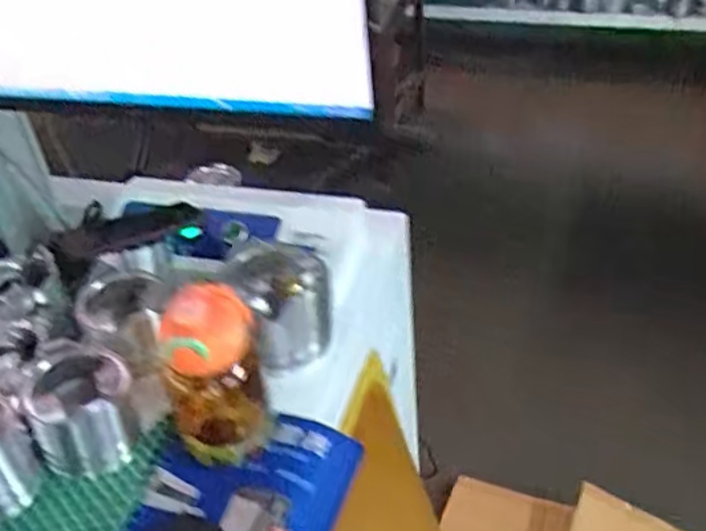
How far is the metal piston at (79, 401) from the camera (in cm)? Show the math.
Endpoints: (72, 342), (72, 475)
Physical span ~ 12.0 cm
Apparent span = 475 - 342 = 133 px
Focal length ~ 750 px
Depth = focal length * physical span / apparent span = 750 * 12.0 / 133 = 67.7 cm
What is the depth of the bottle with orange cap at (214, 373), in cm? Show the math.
Endpoints: (197, 281), (228, 463)
Physical span ~ 16.1 cm
Apparent span = sqrt((228 - 197)**2 + (463 - 281)**2) = 185 px
Depth = focal length * physical span / apparent span = 750 * 16.1 / 185 = 65.3 cm
